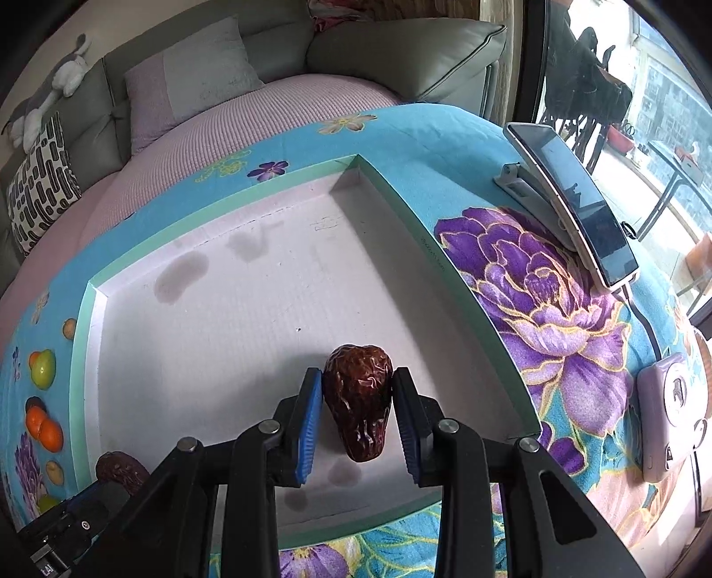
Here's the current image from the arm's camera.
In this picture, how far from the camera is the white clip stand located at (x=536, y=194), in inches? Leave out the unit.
7.6

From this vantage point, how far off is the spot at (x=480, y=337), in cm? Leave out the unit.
12.7

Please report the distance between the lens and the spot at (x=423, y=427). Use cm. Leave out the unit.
7.8

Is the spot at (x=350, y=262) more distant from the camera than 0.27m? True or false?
False.

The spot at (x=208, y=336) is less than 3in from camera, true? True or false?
False.

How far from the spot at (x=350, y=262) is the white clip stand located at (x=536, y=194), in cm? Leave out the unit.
18.4

